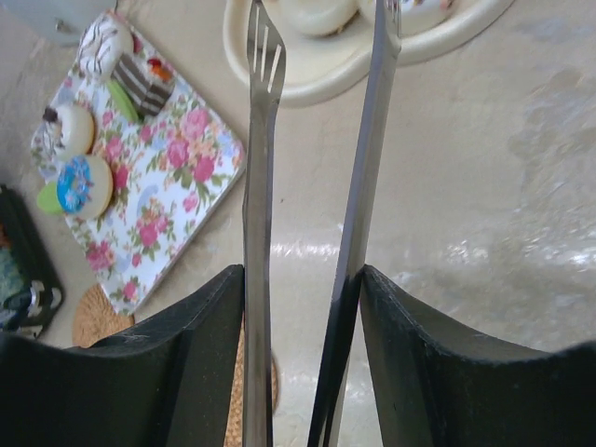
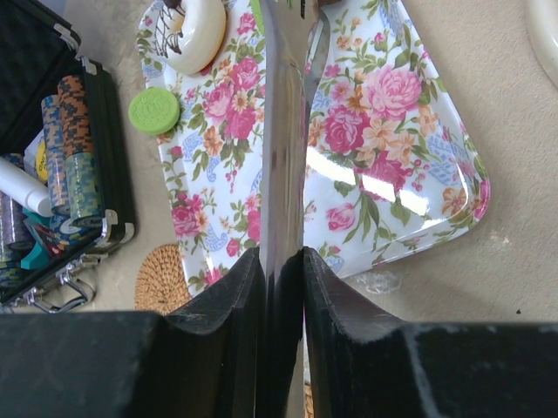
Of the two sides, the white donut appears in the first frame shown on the left.
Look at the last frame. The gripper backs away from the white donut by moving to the right.
